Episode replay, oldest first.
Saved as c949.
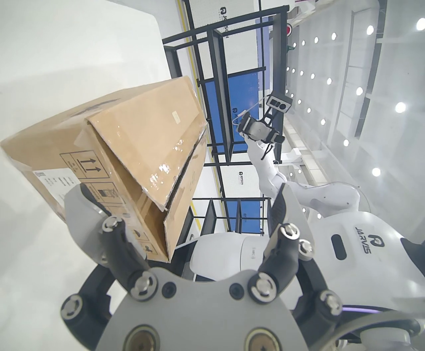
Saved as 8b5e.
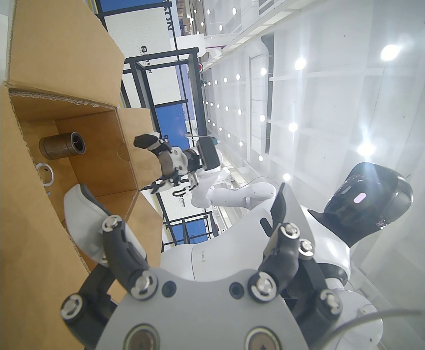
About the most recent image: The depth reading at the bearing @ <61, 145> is 0.32 metres.
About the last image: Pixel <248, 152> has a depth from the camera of 7.38 metres.
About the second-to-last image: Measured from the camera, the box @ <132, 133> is 0.17 metres away.
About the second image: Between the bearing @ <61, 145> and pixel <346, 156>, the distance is 5.39 metres.
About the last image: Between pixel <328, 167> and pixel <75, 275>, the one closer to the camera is pixel <75, 275>.
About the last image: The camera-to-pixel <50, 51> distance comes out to 0.14 metres.
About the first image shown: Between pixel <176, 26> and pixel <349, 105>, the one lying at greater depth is pixel <349, 105>.
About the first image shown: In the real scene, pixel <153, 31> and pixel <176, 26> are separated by 2.11 metres, point to point.
